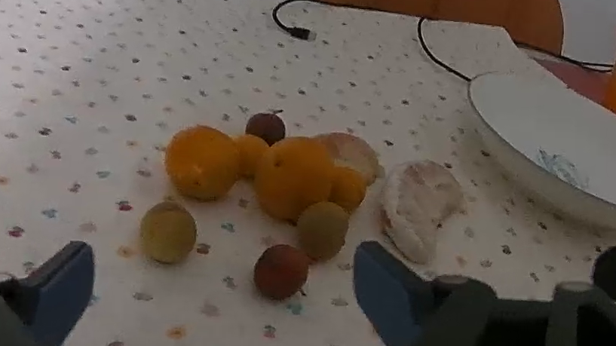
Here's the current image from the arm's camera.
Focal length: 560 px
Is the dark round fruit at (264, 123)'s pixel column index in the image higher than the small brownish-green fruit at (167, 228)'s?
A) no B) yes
B)
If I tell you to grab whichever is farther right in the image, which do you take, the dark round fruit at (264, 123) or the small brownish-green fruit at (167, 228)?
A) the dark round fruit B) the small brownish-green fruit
A)
